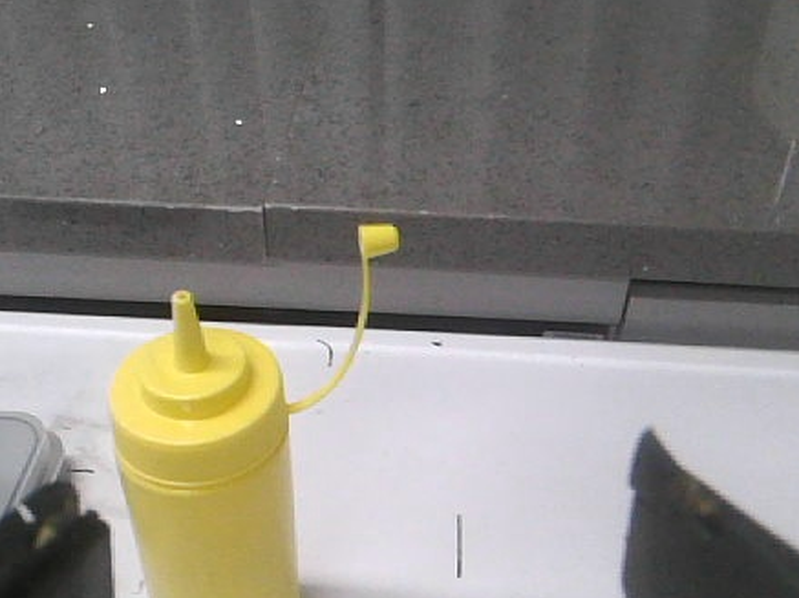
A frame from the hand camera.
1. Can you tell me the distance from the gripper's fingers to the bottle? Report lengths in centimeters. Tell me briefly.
18.5 cm away.
